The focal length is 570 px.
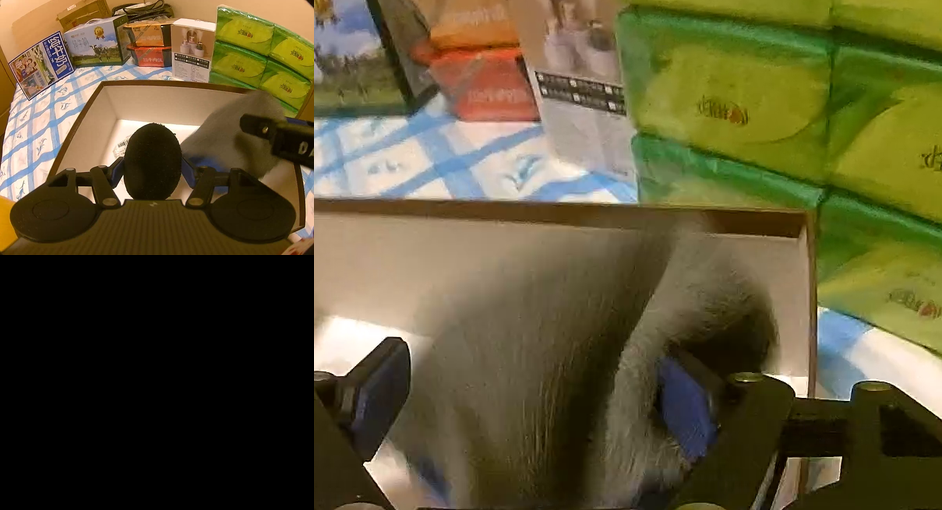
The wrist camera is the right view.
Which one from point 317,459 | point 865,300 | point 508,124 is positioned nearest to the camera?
point 317,459

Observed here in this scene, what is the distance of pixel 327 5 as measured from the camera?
551 mm

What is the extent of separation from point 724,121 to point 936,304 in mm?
156

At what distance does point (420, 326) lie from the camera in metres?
0.364

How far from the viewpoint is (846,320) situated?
1.087 ft

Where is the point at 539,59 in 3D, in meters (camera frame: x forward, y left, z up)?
(0.436, 0.067, 0.153)

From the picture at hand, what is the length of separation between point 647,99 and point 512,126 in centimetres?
26.6

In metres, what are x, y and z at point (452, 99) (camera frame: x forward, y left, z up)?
(0.580, 0.183, 0.164)

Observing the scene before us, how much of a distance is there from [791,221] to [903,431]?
0.164 meters

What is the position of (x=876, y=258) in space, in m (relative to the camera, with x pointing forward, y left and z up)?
(0.300, -0.136, -0.004)

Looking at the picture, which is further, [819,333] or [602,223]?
[819,333]

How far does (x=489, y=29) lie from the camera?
20.05 inches

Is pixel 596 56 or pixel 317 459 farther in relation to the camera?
pixel 596 56

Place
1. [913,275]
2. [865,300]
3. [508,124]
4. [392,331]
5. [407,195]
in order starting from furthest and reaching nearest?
1. [508,124]
2. [407,195]
3. [392,331]
4. [865,300]
5. [913,275]

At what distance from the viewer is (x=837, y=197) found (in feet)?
0.981

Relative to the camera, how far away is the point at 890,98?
0.247 meters

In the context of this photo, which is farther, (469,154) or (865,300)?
(469,154)

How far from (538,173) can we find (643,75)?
191mm

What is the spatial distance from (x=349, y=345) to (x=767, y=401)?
358 mm

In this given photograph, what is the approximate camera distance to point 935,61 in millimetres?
223

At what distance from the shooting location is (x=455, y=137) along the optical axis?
0.576 meters

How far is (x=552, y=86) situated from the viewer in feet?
1.475

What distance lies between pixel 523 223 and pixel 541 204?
1.4cm
